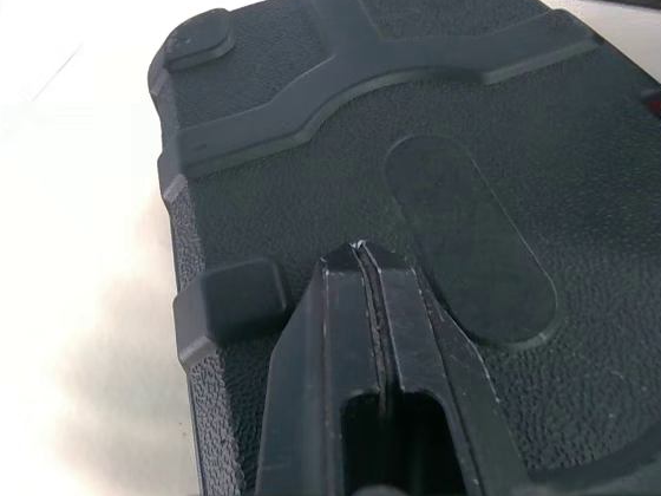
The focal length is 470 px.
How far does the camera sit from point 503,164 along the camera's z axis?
0.367ft

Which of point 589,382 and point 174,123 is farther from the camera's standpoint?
point 174,123

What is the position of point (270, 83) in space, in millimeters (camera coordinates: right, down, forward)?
(-17, -47, 132)

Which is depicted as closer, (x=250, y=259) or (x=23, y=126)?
(x=250, y=259)

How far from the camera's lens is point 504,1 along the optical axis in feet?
0.468

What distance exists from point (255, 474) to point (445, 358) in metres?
0.035

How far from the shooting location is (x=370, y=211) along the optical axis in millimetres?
108

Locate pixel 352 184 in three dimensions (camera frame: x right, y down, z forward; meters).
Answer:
(0.005, -0.015, 0.113)

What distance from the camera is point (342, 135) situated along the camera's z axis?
4.72 inches

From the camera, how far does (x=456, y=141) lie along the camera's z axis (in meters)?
0.116

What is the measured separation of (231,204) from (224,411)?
0.158ft

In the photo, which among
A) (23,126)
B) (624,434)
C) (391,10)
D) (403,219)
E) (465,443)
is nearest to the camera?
(465,443)

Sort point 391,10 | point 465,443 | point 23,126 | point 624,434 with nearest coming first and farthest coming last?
point 465,443 < point 624,434 < point 391,10 < point 23,126

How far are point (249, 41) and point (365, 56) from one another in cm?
3.8

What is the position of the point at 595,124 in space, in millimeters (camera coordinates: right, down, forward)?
(65, -31, 115)

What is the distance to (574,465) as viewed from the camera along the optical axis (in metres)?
0.079

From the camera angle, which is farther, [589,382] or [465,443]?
[589,382]

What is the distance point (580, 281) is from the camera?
9.5cm

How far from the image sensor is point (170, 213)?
0.392 feet

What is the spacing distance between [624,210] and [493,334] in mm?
43

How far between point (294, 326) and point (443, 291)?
0.035m

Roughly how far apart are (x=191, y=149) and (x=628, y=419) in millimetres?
111

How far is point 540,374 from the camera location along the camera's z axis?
0.283 feet
